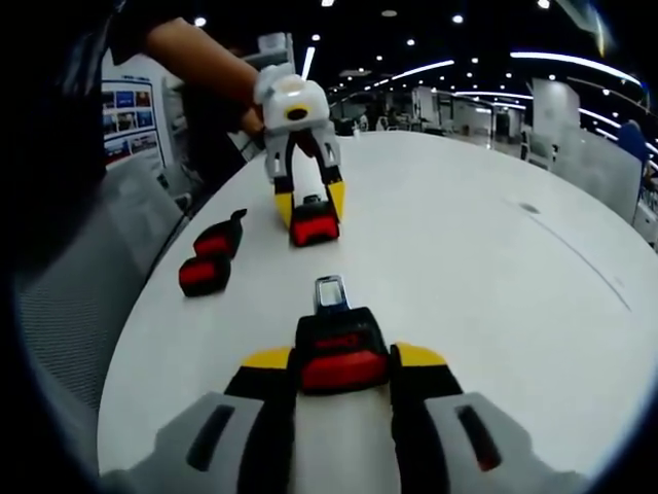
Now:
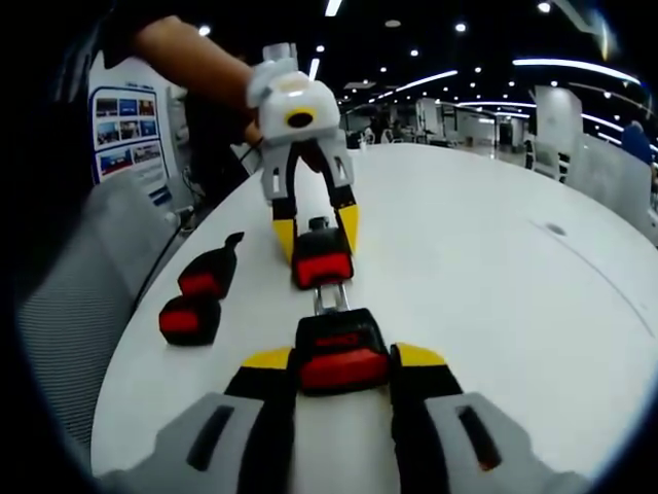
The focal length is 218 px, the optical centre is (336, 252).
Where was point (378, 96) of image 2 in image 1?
[374, 83]
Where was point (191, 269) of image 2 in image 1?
[204, 235]
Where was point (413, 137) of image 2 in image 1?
[408, 125]
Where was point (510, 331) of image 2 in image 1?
[470, 279]
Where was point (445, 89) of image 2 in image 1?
[442, 78]
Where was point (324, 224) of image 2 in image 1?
[316, 200]
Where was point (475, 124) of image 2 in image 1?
[472, 113]
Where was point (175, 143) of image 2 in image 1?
[171, 133]
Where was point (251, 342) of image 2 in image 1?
[257, 286]
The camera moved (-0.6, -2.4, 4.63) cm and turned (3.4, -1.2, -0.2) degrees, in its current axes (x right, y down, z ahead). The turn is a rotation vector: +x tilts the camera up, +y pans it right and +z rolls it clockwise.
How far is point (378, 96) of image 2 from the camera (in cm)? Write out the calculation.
In image 1: (374, 83)
Lens distortion: too large to triangulate
Depth: about 487.9 cm
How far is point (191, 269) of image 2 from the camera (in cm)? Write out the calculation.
In image 1: (204, 235)
Lens distortion: too large to triangulate
Depth: about 18.5 cm
